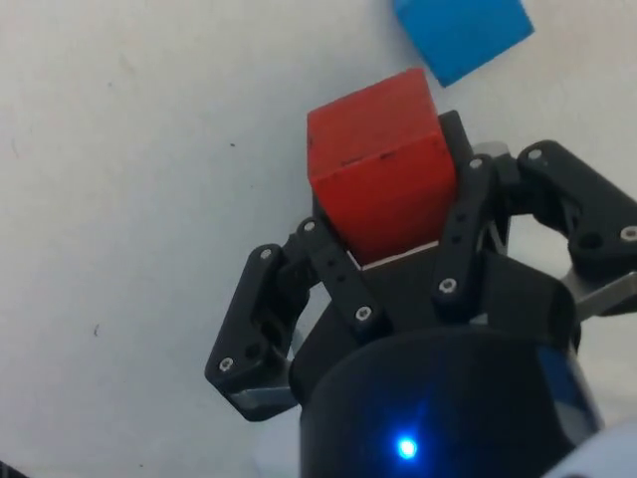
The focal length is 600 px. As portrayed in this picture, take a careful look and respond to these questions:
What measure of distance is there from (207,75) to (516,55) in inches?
7.04

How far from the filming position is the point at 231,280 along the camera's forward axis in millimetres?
466

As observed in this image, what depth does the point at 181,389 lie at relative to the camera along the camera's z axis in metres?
0.56

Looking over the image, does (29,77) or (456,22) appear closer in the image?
(456,22)

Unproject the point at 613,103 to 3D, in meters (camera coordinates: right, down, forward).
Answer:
(0.178, -0.089, 0.371)

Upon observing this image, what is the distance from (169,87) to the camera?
0.36 meters

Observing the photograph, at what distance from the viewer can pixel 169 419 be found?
588 millimetres

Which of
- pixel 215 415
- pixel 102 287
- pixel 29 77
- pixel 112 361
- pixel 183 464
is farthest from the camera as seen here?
pixel 183 464

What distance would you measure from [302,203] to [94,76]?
151 mm

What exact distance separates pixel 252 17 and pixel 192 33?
3.5 centimetres

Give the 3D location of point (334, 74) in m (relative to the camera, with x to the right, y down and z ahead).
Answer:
(0.008, -0.103, 0.356)

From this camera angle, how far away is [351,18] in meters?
0.34

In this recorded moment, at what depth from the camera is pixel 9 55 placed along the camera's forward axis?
347 millimetres

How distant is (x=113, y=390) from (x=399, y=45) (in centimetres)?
39.8

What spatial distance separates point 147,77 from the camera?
1.170ft

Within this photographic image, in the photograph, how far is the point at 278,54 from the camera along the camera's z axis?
0.35 meters

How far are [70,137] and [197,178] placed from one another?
0.08 meters

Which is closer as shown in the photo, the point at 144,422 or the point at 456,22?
the point at 456,22

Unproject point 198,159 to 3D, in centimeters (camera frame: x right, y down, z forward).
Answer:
(-7.9, -5.8, 39.4)

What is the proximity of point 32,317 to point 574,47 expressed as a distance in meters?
0.44

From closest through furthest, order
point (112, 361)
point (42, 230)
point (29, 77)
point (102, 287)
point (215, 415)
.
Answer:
point (29, 77)
point (42, 230)
point (102, 287)
point (112, 361)
point (215, 415)

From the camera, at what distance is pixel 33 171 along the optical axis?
1.308ft

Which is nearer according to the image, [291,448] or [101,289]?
[101,289]
